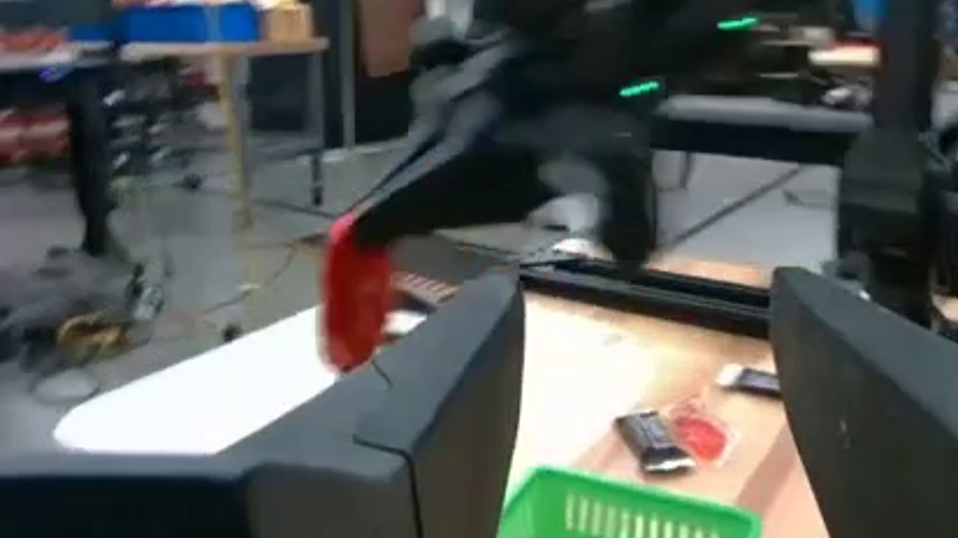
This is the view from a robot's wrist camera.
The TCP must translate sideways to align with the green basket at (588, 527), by 0.008 meters to the left.
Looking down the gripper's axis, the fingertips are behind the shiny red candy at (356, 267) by 0.177 meters.
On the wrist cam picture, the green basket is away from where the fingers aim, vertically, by 0.228 meters down.
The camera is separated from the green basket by 0.356 meters.
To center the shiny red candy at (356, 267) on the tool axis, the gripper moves 0.103 meters to the left and 0.088 meters down.
